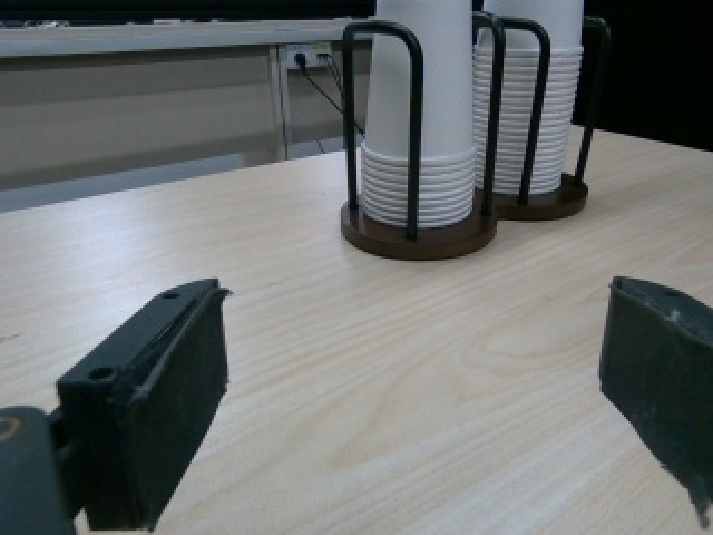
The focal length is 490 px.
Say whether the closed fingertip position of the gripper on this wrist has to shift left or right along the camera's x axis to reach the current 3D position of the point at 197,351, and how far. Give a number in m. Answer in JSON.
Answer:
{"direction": "left", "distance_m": 0.042}

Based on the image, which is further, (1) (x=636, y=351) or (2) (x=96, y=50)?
(2) (x=96, y=50)

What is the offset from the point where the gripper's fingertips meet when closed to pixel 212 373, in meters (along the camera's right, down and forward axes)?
(-0.041, 0.012, -0.022)

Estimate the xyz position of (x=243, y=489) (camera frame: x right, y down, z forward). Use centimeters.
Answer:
(-3.6, 7.1, 15.5)

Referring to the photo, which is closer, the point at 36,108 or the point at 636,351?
the point at 636,351

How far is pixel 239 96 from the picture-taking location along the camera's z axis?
4.965 feet

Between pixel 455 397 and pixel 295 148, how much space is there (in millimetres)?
1582

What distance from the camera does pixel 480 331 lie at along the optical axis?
22.6 cm

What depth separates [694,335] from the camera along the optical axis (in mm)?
72

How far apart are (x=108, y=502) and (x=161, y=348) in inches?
0.86

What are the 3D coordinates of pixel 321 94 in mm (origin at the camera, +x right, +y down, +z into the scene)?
(-115, -583, 1640)

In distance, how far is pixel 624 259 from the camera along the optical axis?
0.29m

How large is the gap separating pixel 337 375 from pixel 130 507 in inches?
5.40

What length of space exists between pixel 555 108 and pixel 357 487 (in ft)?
0.91

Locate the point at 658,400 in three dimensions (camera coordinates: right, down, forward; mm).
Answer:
(51, 22, 79)

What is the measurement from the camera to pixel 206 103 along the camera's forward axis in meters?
1.47

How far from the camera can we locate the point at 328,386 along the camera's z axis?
0.644ft

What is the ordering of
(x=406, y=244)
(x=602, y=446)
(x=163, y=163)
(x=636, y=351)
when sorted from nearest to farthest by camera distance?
(x=636, y=351), (x=602, y=446), (x=406, y=244), (x=163, y=163)

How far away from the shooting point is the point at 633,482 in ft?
0.50

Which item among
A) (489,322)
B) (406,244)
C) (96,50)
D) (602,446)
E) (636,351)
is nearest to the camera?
(636,351)

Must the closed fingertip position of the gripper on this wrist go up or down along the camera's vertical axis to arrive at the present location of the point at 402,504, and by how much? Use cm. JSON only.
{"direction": "down", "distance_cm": 6.6}

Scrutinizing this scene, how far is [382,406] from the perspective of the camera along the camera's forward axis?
0.18 meters

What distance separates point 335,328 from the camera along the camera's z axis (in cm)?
23.2

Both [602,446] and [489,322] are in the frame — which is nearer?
[602,446]

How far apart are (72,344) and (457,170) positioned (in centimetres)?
22.2

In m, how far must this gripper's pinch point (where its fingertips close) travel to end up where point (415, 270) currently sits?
0.17

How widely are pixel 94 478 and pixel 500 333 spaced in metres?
0.19
